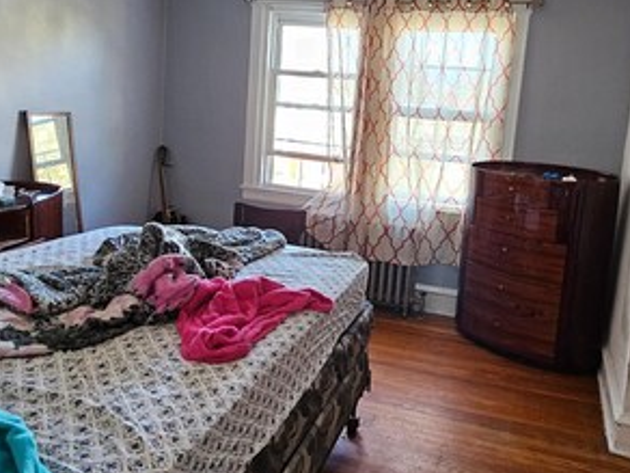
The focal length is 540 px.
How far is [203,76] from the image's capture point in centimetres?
408

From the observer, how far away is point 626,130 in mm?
3040

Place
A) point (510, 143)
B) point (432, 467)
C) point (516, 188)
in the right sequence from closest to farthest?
point (432, 467) < point (516, 188) < point (510, 143)

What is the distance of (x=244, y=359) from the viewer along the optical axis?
1.46 metres

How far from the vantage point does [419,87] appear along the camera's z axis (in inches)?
134

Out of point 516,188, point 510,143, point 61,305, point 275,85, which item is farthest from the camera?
point 275,85

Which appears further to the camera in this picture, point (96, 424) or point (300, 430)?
point (300, 430)

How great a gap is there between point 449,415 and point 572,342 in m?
0.88

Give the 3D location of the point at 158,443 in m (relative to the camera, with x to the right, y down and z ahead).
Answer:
(-0.29, 0.40, 1.13)

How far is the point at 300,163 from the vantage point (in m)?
3.97

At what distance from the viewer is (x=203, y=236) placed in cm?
225

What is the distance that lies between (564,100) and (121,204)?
3.12 meters

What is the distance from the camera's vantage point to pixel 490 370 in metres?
2.88

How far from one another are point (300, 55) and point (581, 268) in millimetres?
2361

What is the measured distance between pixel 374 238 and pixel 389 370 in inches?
40.8

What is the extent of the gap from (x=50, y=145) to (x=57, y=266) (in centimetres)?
167

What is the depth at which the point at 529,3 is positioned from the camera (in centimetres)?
308

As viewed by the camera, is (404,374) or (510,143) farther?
(510,143)

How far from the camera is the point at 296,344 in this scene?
1.61 m

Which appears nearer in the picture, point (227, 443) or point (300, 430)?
point (227, 443)

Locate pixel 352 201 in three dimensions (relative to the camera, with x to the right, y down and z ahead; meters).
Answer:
(0.29, -0.25, 3.67)

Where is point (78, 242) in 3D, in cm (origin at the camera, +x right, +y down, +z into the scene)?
(-96, 1, 239)

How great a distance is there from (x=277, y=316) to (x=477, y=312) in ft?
5.91
